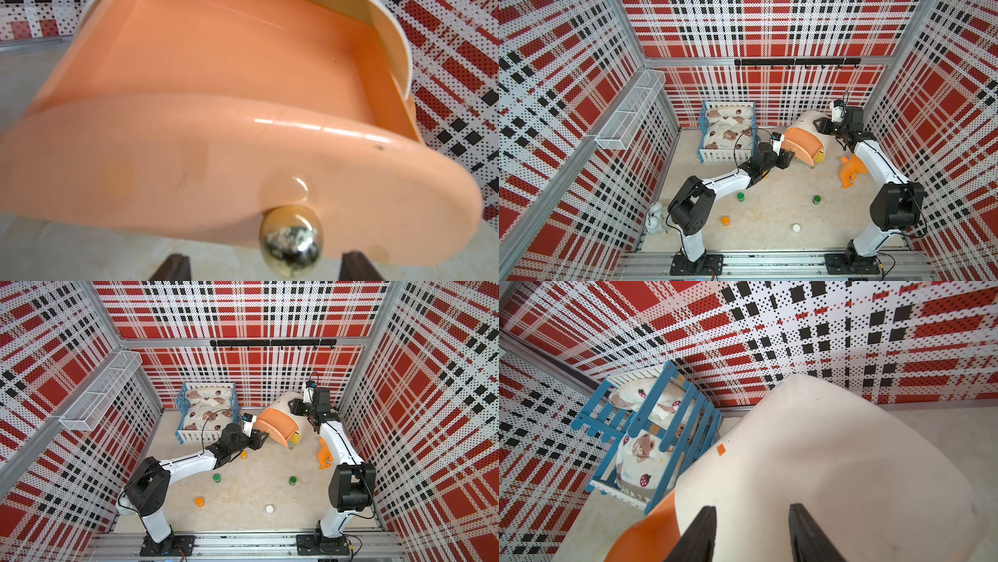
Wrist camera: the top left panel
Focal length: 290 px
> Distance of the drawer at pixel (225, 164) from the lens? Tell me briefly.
The z-distance from the camera to the drawer at pixel (225, 164) is 8.3 centimeters.
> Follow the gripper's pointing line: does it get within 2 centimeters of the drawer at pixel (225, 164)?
No.
